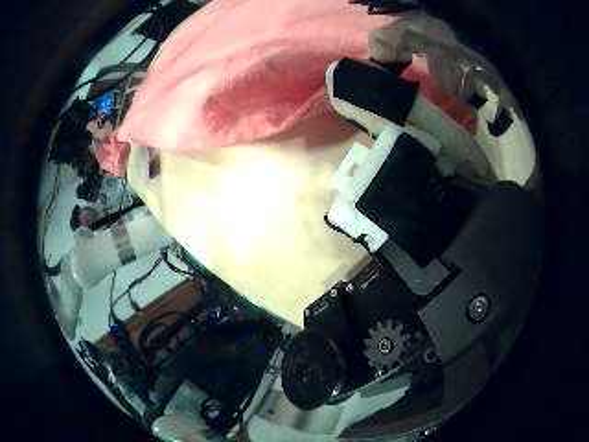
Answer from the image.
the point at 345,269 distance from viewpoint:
101 mm
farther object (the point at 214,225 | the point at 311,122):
the point at 214,225
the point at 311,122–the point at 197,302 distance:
341 mm
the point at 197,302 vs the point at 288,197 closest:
the point at 288,197
